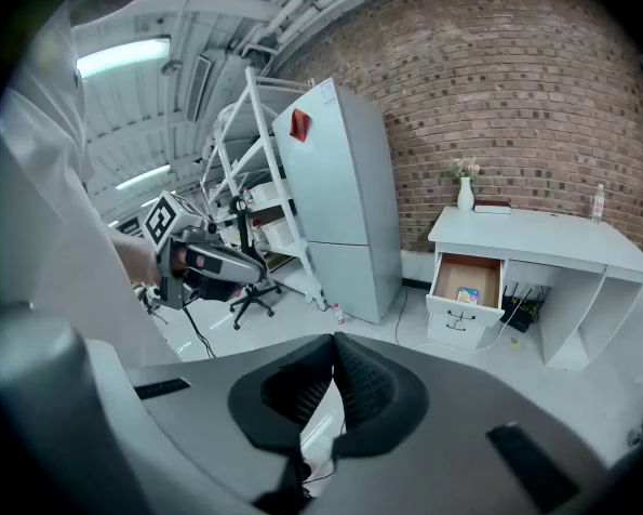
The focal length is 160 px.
In this photo, does pixel (266, 147) lie less than 2.4 meters from the point the shot was taken from? Reply YES or NO. YES
Estimate the distance from the camera to pixel (469, 213). 0.759 meters
How far does pixel (468, 250) lie from the point of view of this shot? 0.545 meters
Measured from the camera, is pixel (264, 220) farther than pixel (423, 187)? Reply YES or NO. YES
Is pixel (210, 249) farther from the camera than pixel (337, 294)? Reply YES or NO. NO
